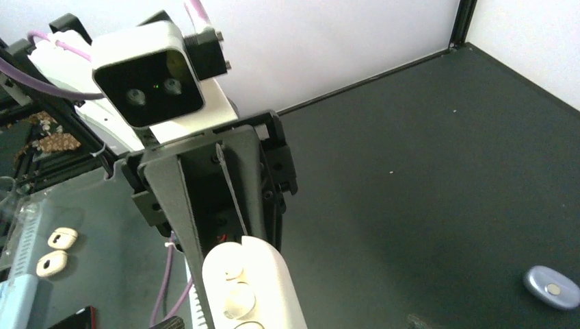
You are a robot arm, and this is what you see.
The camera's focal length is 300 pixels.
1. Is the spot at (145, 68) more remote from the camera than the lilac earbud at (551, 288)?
No.
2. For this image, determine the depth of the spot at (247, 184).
15.9 cm.
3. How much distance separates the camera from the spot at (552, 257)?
44.6 cm.
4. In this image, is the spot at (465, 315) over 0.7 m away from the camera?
No.
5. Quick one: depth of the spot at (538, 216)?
48.6 cm.
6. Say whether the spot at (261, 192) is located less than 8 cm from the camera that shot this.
No.
